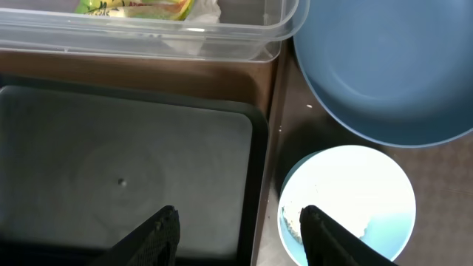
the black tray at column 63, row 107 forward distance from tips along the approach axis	14.7 centimetres
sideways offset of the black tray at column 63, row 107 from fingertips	left 17.0 centimetres
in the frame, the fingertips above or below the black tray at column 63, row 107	below
